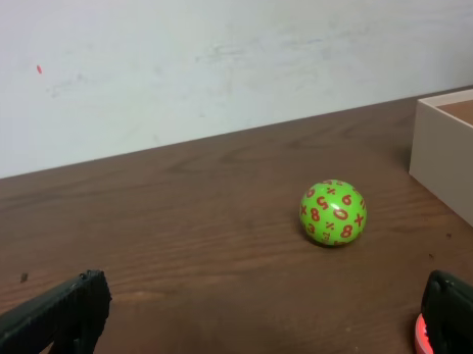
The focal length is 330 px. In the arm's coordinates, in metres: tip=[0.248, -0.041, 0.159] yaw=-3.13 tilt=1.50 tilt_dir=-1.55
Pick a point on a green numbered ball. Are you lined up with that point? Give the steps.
Green numbered ball: pixel (333, 204)
Spot straight below the gripper: below the picture
Gap right in the picture ~ 0.057 m
Gap up in the picture ~ 0.186 m
Picture right, in the arm's axes = (cos(yaw), sin(yaw)) = (cos(-3.13), sin(-3.13)) = (-1.000, -0.012)
Picture up, in the arm's axes = (-sin(yaw), cos(yaw)) = (0.012, -1.000)
Move = gap right * picture right + gap up * picture up = 0.057 * (-1.000, -0.012) + 0.186 * (0.012, -1.000) = (-0.055, -0.187) m
Target = tip + move = (0.248, -0.041) + (-0.055, -0.187) = (0.193, -0.228) m
Distance to move = sqrt((-0.055)**2 + (-0.187)**2) = 0.195 m
Lined up (within 0.02 m)? 0.195 >= 0.02, so no
